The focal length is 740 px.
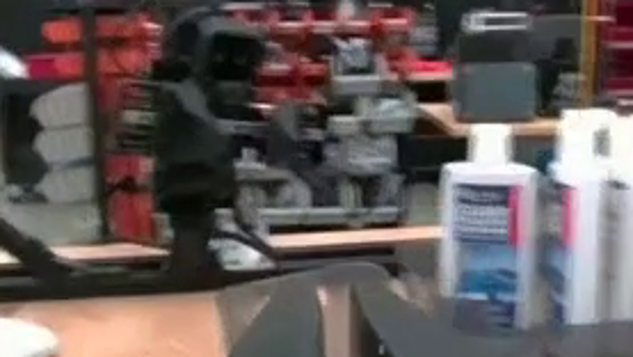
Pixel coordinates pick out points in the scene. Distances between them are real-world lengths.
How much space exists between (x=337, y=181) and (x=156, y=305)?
1730 mm

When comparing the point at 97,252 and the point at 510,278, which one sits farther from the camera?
the point at 97,252

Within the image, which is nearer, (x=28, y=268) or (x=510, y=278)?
(x=510, y=278)

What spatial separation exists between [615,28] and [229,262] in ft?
12.306

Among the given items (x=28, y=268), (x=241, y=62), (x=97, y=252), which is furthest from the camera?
(x=97, y=252)

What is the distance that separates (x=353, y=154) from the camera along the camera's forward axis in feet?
7.783

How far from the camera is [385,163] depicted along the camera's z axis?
2382 mm

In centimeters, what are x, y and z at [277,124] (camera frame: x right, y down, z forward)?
(-3.2, -4.3, 59.6)

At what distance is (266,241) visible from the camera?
33.38 inches

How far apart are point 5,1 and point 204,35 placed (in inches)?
177.61

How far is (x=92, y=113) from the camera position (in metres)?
2.728

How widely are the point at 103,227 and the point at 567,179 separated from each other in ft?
8.250

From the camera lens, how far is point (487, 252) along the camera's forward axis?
0.575m

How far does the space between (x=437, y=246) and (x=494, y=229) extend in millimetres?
69

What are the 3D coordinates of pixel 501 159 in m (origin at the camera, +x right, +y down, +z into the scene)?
(0.138, -0.014, 0.564)

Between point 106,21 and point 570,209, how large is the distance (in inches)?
93.45

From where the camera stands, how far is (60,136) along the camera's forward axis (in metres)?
2.900

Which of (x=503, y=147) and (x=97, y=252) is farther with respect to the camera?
(x=97, y=252)

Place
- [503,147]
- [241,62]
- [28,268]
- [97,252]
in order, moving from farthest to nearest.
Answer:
[97,252], [28,268], [241,62], [503,147]

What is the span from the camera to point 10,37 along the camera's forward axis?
4620mm

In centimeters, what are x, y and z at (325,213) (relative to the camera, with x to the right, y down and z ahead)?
(2.5, 11.6, 241.0)

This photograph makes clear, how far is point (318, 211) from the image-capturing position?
7.920ft

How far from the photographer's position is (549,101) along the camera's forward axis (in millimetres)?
2520
